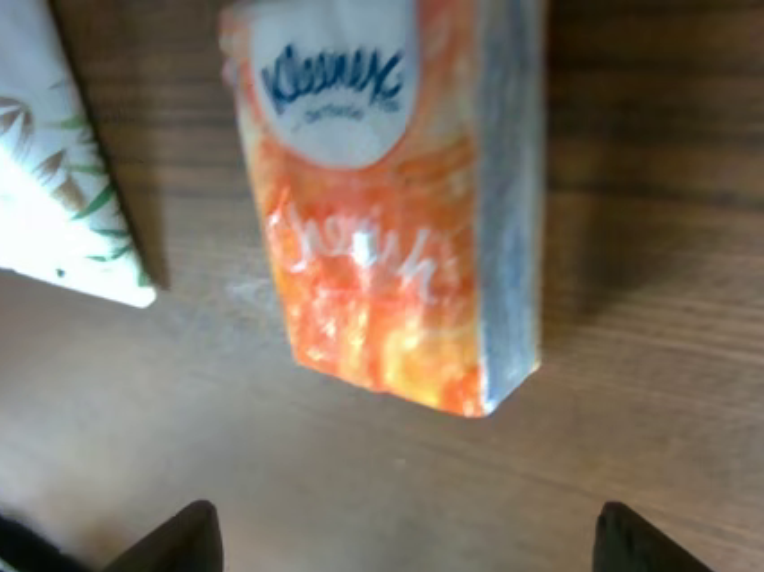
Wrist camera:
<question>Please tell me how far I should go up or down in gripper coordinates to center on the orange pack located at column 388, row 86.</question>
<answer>up: 2.6 inches</answer>
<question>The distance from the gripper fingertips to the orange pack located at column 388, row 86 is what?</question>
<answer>approximately 2.8 inches</answer>
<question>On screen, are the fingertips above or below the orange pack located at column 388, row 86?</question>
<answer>below</answer>
